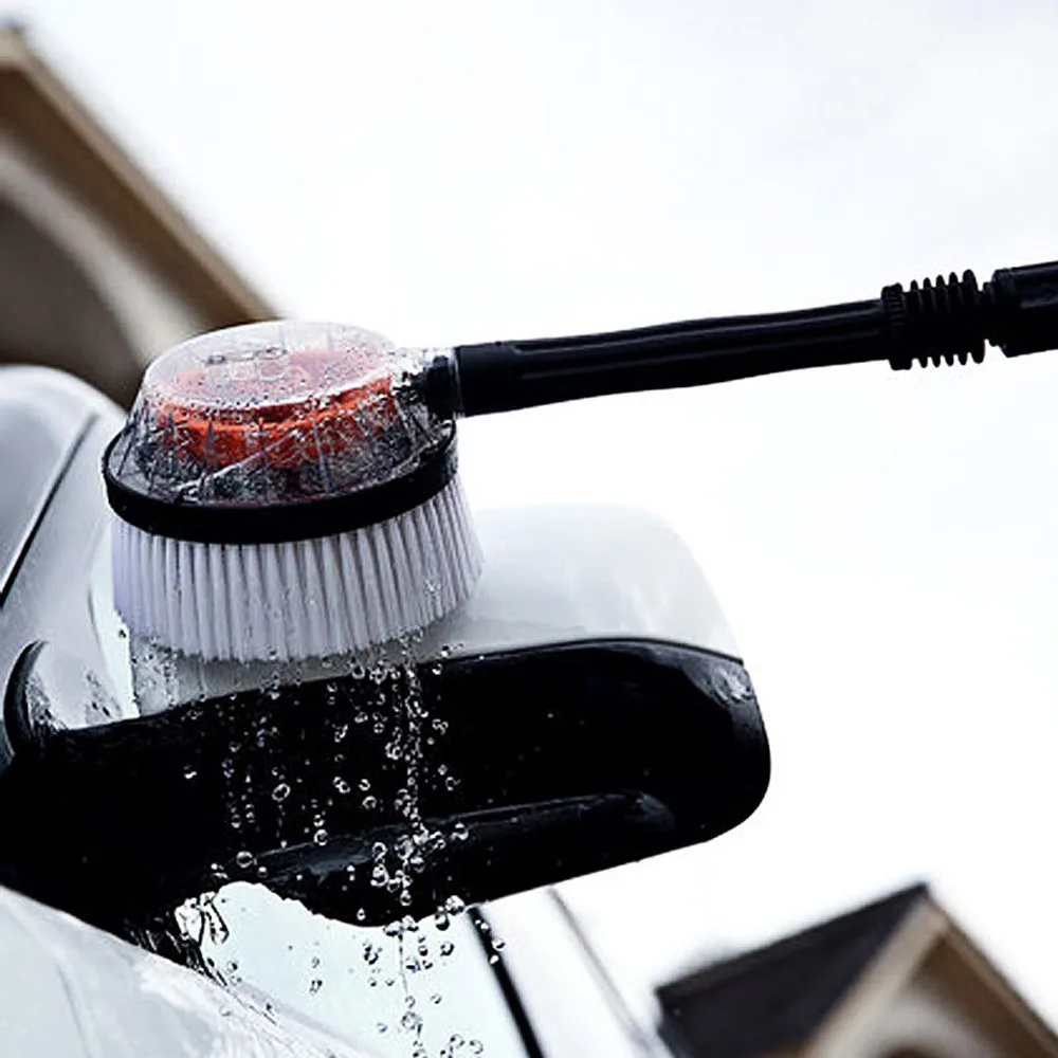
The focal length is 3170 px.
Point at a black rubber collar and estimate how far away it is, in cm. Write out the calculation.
Position in the image: (284, 513)
Edge pixels: (119, 516), (449, 481)
Size in pixels = √((449 − 119)² + (516 − 481)²) = 332 px
Physical size ≈ 14.8 cm
Depth = focal length × physical size ÷ size in pixels = 3170 × 14.8 ÷ 332 = 141.3 cm
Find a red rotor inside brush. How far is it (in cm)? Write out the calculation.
Position in the image: (274, 406)
Edge pixels: (151, 415), (395, 400)
Size in pixels = √((395 − 151)² + (415 − 400)²) = 244 px
Physical size ≈ 11.1 cm
Depth = focal length × physical size ÷ size in pixels = 3170 × 11.1 ÷ 244 = 144.2 cm
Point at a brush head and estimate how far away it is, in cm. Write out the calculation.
Position in the image: (285, 496)
Edge pixels: (110, 499), (459, 490)
Size in pixels = √((459 − 110)² + (499 − 490)²) = 349 px
Physical size ≈ 15.7 cm
Depth = focal length × physical size ÷ size in pixels = 3170 × 15.7 ÷ 349 = 142.6 cm
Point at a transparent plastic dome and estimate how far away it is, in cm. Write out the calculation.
Position in the image: (275, 417)
Edge pixels: (113, 445), (421, 398)
Size in pixels = √((421 − 113)² + (445 − 398)²) = 312 px
Physical size ≈ 14.1 cm
Depth = focal length × physical size ÷ size in pixels = 3170 × 14.1 ÷ 312 = 143.3 cm
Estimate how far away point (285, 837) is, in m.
1.436
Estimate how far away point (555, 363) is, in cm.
145.0
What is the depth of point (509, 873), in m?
1.473
